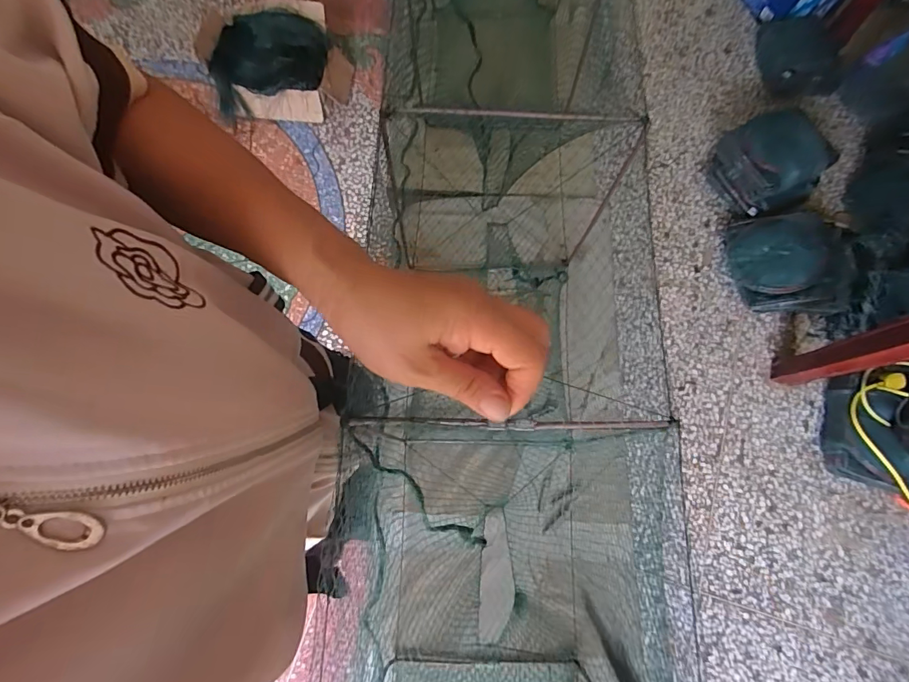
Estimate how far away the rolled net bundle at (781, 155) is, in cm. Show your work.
Edge pixels: (723, 199), (814, 123)
Physical size ≈ 35.3 cm
Size in the image = √((814 − 723)² + (199 − 123)²) = 119 px
Focal length ≈ 440 px
Depth = focal length × physical size ÷ size in the image = 440 × 35.3 ÷ 119 = 130.5 cm
